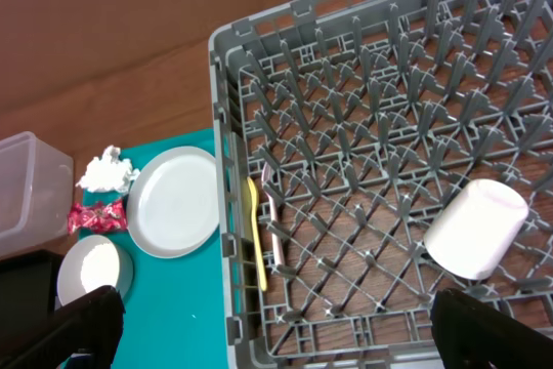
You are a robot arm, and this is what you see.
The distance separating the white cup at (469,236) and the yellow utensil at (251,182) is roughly 277 mm.
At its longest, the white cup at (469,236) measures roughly 101 mm.
